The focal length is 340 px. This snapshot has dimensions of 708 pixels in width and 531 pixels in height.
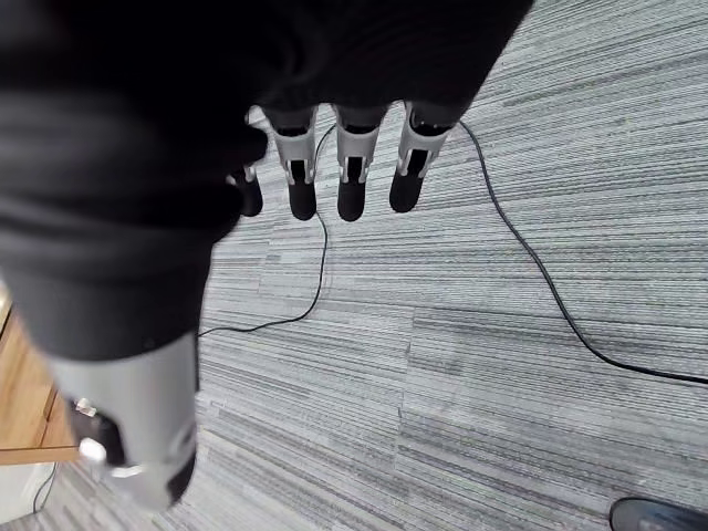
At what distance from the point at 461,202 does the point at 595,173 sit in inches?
7.80

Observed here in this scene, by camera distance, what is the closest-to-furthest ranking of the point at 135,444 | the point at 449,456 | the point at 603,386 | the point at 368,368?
the point at 135,444 < the point at 603,386 < the point at 449,456 < the point at 368,368

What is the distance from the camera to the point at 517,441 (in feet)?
1.60

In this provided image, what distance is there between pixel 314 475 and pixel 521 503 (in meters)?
0.36

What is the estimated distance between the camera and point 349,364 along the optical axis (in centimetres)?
67.7

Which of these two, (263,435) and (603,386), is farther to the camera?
(263,435)

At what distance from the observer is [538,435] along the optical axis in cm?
47.5

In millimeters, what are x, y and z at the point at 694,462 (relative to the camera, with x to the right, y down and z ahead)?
(393, 201, 386)

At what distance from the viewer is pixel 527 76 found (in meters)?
0.62

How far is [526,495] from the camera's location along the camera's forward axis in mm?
467

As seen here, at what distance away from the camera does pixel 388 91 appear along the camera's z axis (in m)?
0.08

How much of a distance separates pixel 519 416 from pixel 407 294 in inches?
10.30

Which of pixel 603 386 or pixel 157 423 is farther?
pixel 603 386

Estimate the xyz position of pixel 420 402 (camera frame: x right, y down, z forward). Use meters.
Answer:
(0.124, 0.195, 0.578)

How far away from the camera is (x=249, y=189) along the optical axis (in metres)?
0.17

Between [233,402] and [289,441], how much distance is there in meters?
0.19

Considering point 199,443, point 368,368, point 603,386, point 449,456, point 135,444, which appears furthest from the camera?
point 199,443

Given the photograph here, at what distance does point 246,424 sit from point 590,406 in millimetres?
655

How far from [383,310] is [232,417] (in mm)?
450

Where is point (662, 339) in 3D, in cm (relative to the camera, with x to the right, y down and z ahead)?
(39.1, 6.6, 42.8)

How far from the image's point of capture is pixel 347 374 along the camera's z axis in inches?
26.51

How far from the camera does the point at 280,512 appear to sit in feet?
2.23

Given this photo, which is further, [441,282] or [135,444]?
[441,282]
